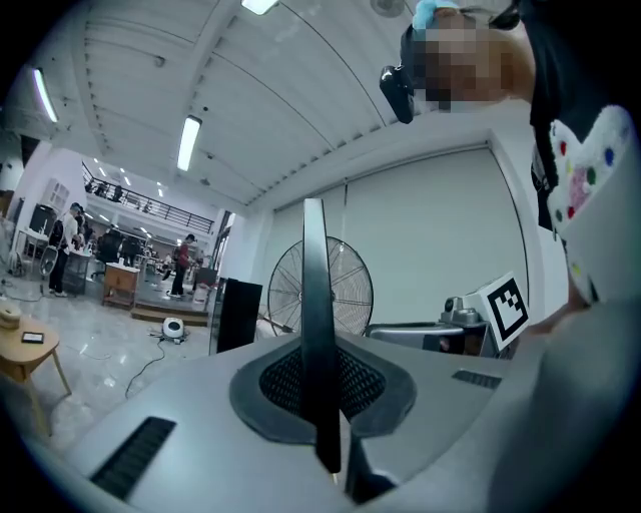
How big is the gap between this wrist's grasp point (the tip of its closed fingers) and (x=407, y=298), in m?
1.35

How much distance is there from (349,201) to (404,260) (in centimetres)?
100.8

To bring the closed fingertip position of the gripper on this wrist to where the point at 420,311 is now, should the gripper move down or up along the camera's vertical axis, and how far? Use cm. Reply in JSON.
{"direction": "down", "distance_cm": 40.4}

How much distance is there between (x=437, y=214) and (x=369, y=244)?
0.72 m

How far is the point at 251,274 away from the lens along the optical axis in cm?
268.2

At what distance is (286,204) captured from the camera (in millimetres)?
2827

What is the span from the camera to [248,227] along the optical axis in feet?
10.97

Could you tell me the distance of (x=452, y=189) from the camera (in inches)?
42.14

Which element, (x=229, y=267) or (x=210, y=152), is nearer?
(x=210, y=152)

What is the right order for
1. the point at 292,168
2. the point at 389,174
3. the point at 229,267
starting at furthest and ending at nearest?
the point at 229,267 → the point at 292,168 → the point at 389,174

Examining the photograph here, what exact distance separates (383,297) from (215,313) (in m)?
1.76

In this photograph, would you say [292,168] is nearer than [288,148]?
No

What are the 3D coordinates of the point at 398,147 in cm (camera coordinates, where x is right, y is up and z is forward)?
(86.1, 117.2, 131.3)

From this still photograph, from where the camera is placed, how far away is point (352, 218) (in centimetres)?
175.7

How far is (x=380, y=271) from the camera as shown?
139.8 centimetres

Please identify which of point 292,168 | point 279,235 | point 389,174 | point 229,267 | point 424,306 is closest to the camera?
point 424,306

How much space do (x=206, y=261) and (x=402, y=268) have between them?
4359 millimetres

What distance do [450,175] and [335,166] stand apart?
1.35 metres

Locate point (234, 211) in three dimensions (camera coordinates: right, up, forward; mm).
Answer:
(-2140, 1143, 3523)

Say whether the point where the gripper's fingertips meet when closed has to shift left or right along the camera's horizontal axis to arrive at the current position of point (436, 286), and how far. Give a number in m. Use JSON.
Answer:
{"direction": "right", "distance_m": 0.957}

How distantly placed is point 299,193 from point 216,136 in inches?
62.28

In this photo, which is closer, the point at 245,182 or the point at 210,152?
the point at 210,152

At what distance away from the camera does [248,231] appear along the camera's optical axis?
3.29m

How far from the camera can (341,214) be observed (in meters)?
1.88

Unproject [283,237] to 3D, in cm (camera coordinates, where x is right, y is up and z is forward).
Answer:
(-59.9, 32.1, 259.3)

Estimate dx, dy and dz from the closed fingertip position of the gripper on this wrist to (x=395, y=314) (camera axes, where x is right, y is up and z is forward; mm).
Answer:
(672, -460, 1097)

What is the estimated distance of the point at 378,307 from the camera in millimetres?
1325
